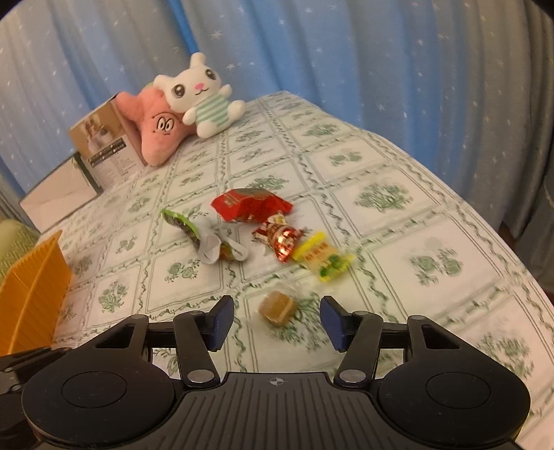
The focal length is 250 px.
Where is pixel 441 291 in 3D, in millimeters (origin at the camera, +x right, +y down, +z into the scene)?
(111, 35, 146)

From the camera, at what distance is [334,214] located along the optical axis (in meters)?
0.230

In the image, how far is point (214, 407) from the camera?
46 millimetres

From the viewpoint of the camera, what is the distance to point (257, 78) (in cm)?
59.8

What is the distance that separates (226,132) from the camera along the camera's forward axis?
481 mm

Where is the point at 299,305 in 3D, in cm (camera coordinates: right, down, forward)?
(1.6, 4.6, 17.8)

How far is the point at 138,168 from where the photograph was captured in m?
0.514

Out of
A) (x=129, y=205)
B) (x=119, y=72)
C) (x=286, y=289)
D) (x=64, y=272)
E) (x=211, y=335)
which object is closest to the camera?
(x=211, y=335)

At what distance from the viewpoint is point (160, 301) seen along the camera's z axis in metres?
0.219

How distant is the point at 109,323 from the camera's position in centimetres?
21.8

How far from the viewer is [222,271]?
0.223 meters

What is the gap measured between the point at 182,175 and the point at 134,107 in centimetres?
24.2

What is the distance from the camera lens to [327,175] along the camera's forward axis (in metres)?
0.276

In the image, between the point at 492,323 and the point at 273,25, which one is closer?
the point at 492,323

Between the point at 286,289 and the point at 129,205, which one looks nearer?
the point at 286,289

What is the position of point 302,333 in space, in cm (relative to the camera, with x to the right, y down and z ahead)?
(1.7, 6.2, 16.2)

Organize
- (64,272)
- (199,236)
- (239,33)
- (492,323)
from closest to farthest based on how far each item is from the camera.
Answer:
(492,323), (199,236), (64,272), (239,33)

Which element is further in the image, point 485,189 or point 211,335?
point 485,189

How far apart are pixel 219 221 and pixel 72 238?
0.365m

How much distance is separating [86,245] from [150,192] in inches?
5.87

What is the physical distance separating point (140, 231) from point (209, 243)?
0.540 ft

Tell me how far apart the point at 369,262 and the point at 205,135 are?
0.410m

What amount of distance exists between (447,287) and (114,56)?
95.0 cm
